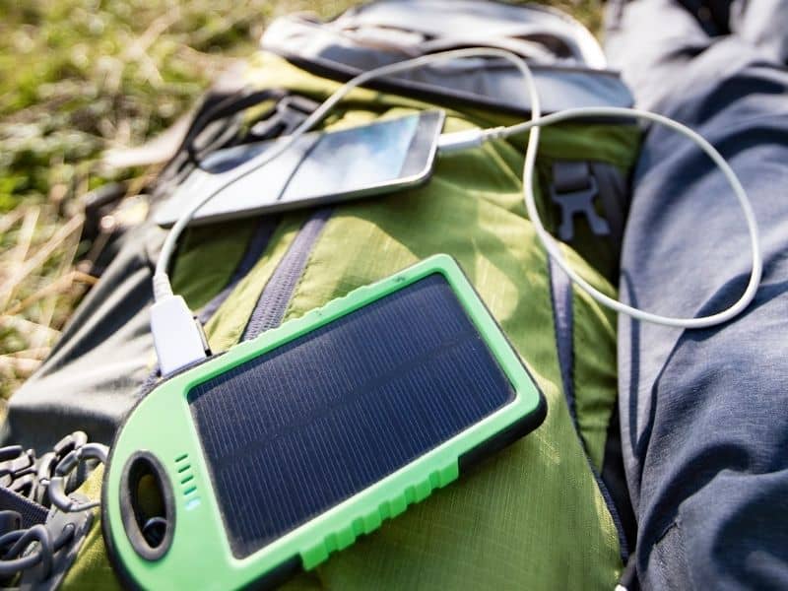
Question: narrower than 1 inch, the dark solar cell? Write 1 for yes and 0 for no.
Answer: 0

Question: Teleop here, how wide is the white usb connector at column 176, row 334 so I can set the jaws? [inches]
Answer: approx. 0.7 inches

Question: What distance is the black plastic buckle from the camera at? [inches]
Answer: approx. 16.3 inches

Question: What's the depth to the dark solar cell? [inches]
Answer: approx. 12.1 inches

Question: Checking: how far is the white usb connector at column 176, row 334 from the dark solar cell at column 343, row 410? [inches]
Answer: approx. 2.6 inches

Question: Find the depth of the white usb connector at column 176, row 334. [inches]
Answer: approx. 13.0 inches

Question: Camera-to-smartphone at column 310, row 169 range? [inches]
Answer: approx. 15.3 inches

